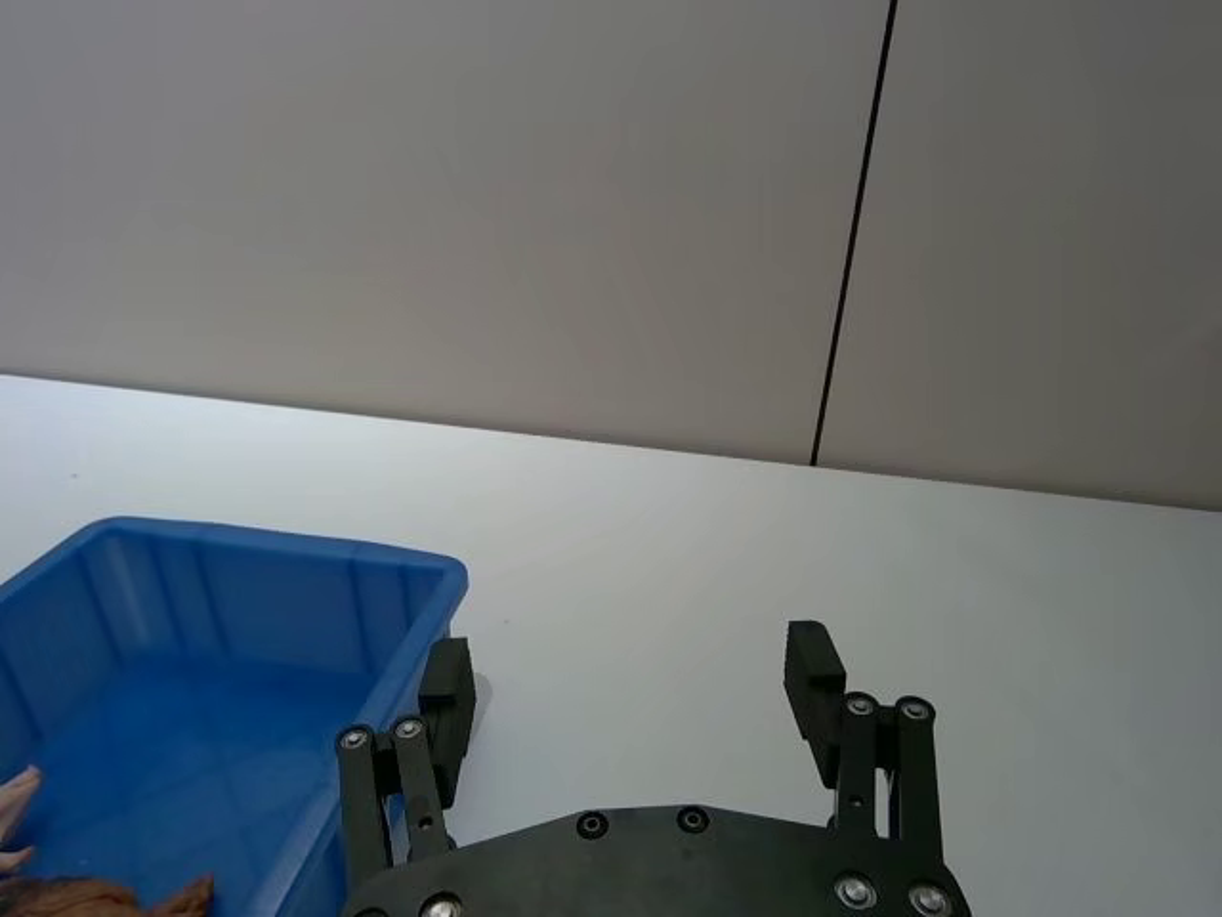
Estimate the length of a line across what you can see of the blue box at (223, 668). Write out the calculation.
True size: about 13.9 cm
Endpoints: (198, 875), (240, 528)
Apparent size = sqrt((240 - 198)^2 + (875 - 528)^2) = 350 px
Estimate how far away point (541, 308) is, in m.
0.559
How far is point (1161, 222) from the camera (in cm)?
45.4
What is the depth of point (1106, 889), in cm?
27.9
